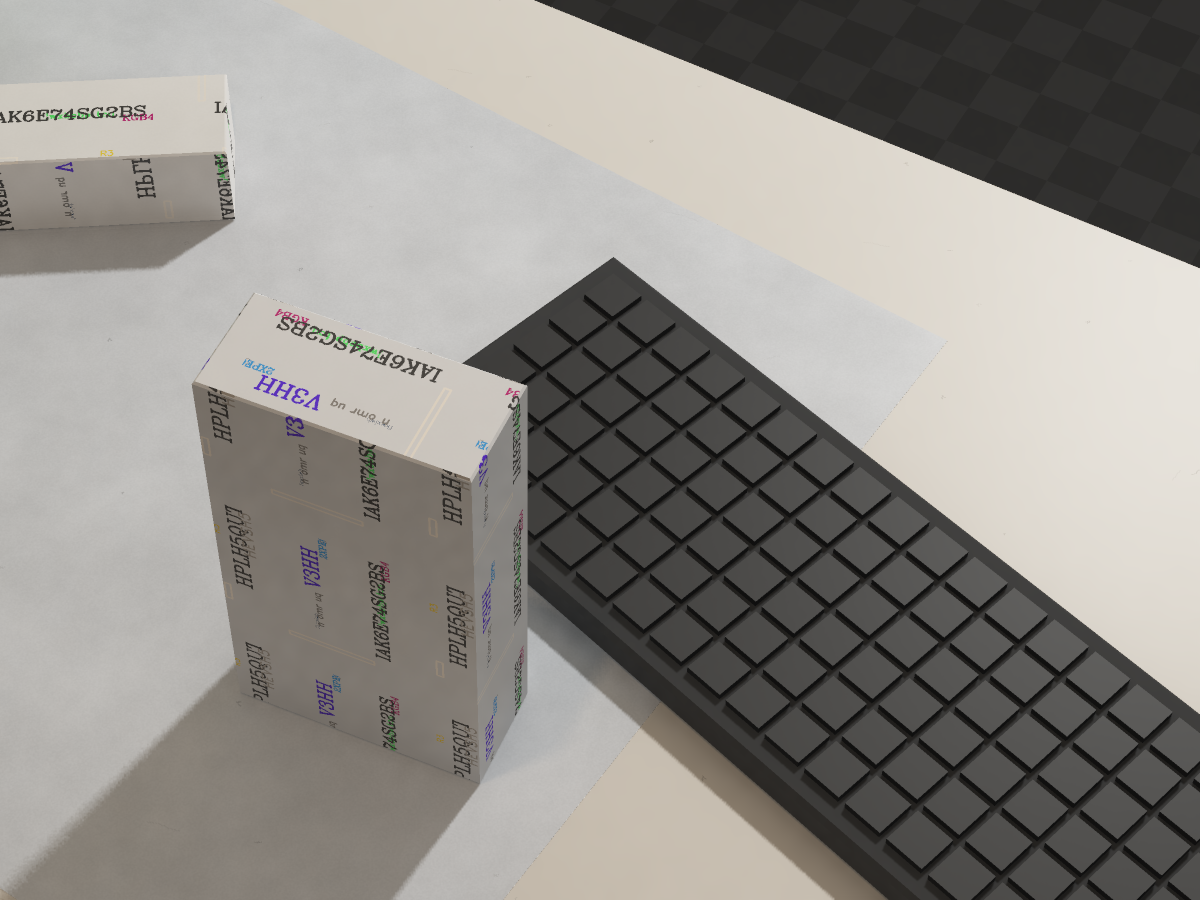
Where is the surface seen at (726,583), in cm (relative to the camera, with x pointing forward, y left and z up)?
(95.9, -4.6, -4.9)

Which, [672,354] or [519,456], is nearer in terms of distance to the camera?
[519,456]

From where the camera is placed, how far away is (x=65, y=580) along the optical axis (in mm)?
970

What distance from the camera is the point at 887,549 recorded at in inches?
38.03

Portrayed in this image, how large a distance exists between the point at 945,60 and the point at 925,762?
4.833 ft

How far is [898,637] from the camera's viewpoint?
942 millimetres

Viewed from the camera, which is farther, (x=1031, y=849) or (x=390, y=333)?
(x=390, y=333)

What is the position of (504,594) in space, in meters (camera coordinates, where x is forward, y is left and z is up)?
(0.865, 0.031, -0.047)

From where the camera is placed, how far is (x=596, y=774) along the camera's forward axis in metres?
0.92

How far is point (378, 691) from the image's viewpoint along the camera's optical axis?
2.954 feet

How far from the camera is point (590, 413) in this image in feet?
3.30

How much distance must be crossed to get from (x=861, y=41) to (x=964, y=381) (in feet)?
4.33

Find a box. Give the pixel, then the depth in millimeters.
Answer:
(370, 532), 827 millimeters

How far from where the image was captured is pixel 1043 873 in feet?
2.90

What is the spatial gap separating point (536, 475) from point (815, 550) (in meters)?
0.11

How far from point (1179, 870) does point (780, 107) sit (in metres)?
0.40

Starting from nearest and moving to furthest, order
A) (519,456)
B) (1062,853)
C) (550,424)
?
(519,456), (1062,853), (550,424)

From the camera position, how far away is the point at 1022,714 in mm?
927
